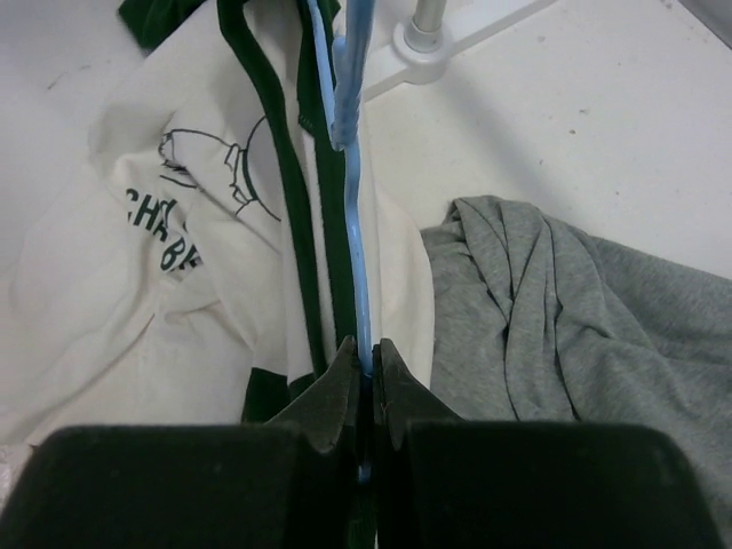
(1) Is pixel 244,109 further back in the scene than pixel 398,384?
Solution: Yep.
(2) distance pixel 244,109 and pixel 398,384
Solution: About 282 mm.
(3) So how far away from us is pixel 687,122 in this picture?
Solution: About 423 mm.
